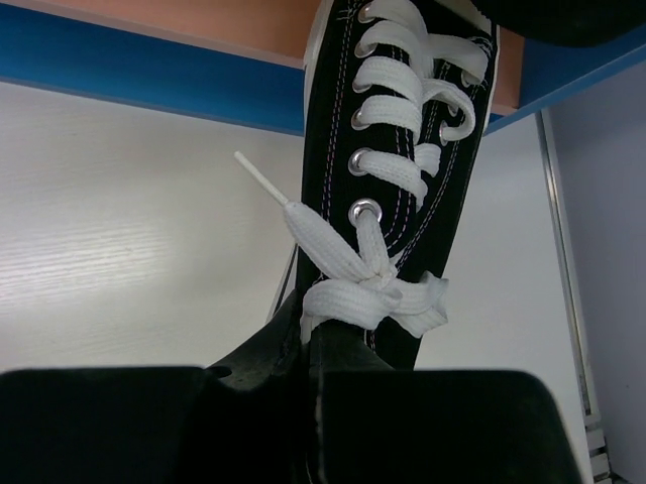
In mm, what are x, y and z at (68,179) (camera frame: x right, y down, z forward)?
(-214, -54, 329)

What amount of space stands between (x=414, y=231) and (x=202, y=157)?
10.53 inches

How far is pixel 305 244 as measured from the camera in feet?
0.386

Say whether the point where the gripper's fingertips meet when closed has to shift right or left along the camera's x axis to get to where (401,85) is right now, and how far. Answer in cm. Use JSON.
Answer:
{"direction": "right", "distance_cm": 3.2}

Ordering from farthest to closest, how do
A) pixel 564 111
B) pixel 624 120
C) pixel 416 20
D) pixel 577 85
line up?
pixel 564 111 > pixel 624 120 > pixel 577 85 > pixel 416 20

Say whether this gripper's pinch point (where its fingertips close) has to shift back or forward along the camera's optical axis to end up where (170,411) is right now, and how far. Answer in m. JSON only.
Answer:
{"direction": "back", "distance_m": 0.117}

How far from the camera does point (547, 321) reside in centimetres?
43.2

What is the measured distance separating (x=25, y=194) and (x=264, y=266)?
0.203 m

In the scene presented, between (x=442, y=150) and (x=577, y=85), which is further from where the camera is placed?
(x=577, y=85)

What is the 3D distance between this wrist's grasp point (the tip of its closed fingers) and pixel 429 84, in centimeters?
9.2

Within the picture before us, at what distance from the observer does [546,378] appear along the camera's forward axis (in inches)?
16.94

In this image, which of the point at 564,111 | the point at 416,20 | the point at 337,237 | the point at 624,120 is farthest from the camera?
the point at 564,111

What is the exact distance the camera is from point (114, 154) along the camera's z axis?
1.108ft

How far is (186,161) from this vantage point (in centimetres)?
35.1

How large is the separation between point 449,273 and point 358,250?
303 millimetres

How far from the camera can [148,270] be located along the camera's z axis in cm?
34.1

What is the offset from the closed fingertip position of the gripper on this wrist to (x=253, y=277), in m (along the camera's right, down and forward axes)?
(-0.059, 0.011, 0.213)

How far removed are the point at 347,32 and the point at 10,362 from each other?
0.354 m

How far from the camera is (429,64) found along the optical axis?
0.154m

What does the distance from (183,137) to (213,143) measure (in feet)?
0.086

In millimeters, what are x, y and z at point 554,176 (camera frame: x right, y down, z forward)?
(259, -77, 447)

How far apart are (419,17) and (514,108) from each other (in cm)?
14.5

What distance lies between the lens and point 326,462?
29mm

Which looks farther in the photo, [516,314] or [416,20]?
[516,314]

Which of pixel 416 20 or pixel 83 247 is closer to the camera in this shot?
pixel 416 20

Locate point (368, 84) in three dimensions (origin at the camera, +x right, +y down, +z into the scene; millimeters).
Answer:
(15, -57, 140)

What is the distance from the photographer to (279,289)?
0.361 m
